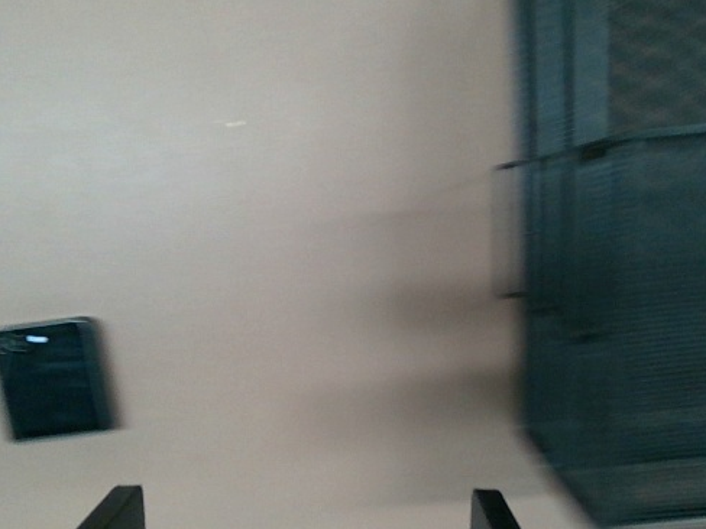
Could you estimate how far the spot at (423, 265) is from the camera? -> Looks like 39 cm.
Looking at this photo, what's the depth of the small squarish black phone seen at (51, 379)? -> Approximately 39 cm.
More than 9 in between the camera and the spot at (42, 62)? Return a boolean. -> true
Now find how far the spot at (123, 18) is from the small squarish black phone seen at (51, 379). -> ~25 cm
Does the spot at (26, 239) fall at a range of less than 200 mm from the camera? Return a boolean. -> false
